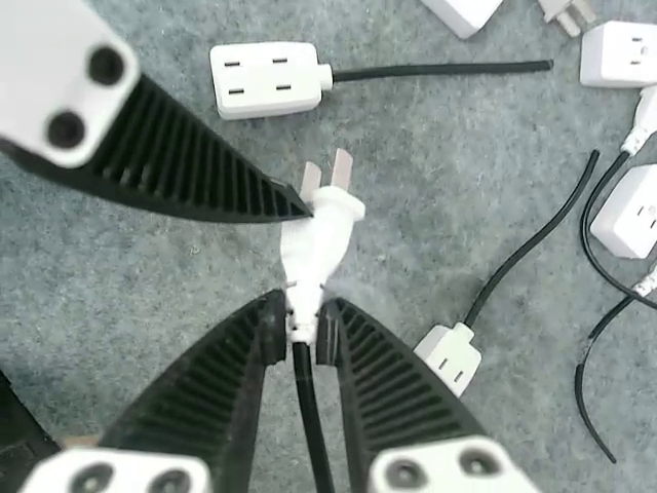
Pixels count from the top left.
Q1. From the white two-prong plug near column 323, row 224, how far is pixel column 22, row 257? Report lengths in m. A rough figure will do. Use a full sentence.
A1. The real-world distance between the white two-prong plug near column 323, row 224 and pixel column 22, row 257 is approximately 0.17 m.

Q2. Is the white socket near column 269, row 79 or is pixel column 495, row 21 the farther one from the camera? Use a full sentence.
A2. Between the white socket near column 269, row 79 and pixel column 495, row 21, the one lying at greater depth is pixel column 495, row 21.

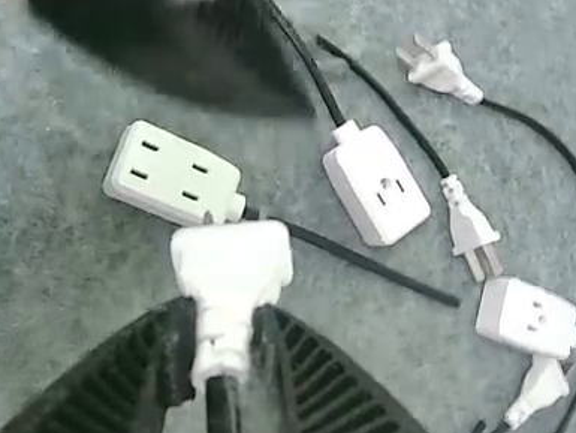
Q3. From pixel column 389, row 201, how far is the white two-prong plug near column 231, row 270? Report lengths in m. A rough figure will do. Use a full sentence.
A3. The real-world distance between pixel column 389, row 201 and the white two-prong plug near column 231, row 270 is approximately 0.18 m.

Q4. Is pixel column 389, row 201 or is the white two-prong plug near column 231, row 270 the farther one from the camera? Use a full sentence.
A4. Between pixel column 389, row 201 and the white two-prong plug near column 231, row 270, the one lying at greater depth is pixel column 389, row 201.

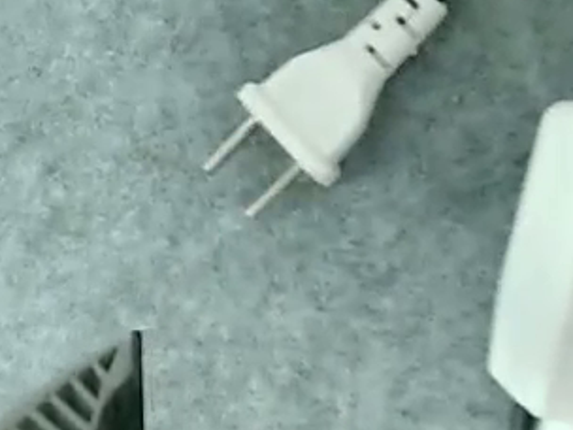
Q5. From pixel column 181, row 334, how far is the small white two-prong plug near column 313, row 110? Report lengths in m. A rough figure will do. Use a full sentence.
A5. The real-world distance between pixel column 181, row 334 and the small white two-prong plug near column 313, row 110 is approximately 0.06 m.

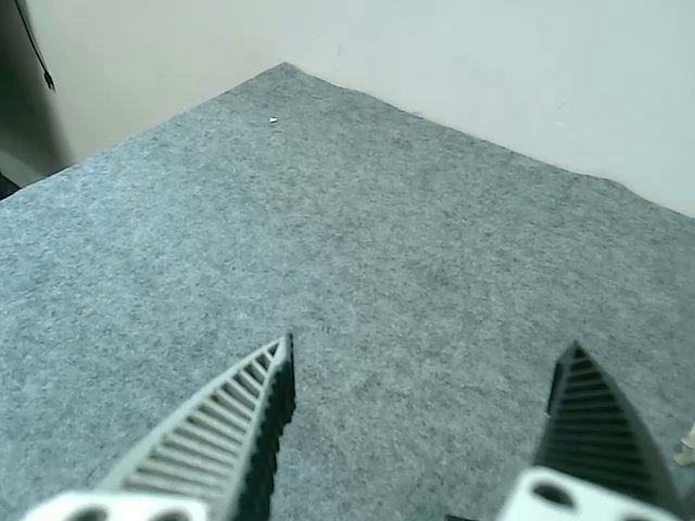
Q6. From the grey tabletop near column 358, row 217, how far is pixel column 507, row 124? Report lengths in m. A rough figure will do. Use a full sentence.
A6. The real-world distance between the grey tabletop near column 358, row 217 and pixel column 507, row 124 is approximately 0.18 m.

